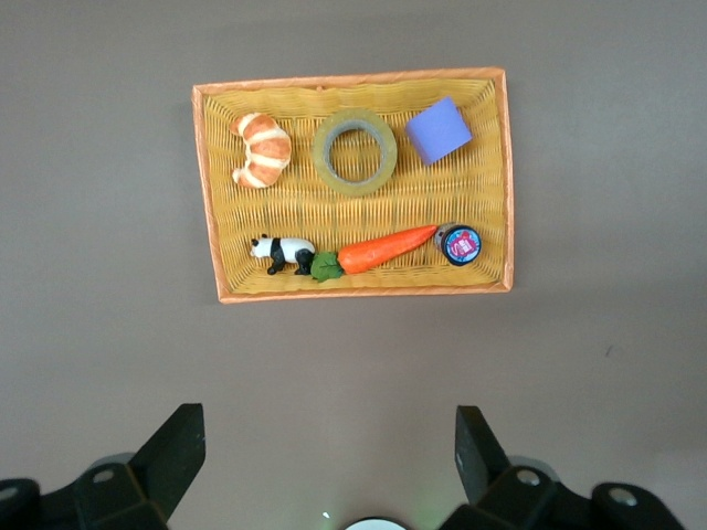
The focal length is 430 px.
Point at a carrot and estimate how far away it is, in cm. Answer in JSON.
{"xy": [361, 256], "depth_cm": 59.4}
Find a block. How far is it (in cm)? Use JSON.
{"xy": [438, 131], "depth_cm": 53.4}
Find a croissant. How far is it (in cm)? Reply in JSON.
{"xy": [268, 146], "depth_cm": 56.0}
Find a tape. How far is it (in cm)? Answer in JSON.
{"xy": [347, 120], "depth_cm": 55.4}
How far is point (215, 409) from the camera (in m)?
0.672
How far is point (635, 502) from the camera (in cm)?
9.4
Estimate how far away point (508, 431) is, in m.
0.663
